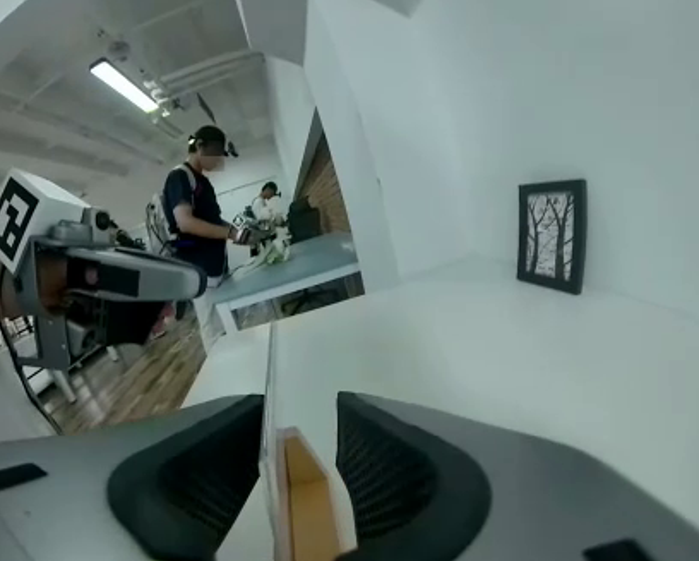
In camera coordinates, the spot at pixel x=283, y=67 has a depth of 142 cm.
The direct distance between the spot at pixel x=322, y=448 and the spot at pixel x=262, y=98 works out to 465 cm.
The direct distance between the spot at pixel x=262, y=373 and the spot at pixel x=256, y=289 works out to 72 cm.
The camera is separated from the spot at pixel x=256, y=289 by 102 cm.
The spot at pixel x=322, y=448 lies at roughly 22 cm from the camera.
